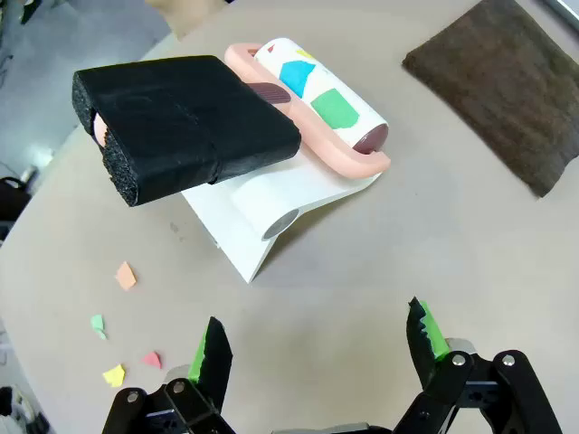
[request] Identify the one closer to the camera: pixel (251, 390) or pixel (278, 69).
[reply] Pixel (278, 69).
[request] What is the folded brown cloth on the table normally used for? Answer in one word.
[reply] Wiping
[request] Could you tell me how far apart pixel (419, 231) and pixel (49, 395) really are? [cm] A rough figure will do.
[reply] 42 cm.
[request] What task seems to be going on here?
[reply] Picking up paper scraps with a sticky roller
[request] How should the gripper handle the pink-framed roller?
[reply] Grasp it by the black-wrapped handle and keep the fingers off the sticky white sheet.
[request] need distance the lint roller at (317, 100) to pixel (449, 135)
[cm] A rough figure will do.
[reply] 12 cm.
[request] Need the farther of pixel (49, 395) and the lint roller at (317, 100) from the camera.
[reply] Pixel (49, 395).
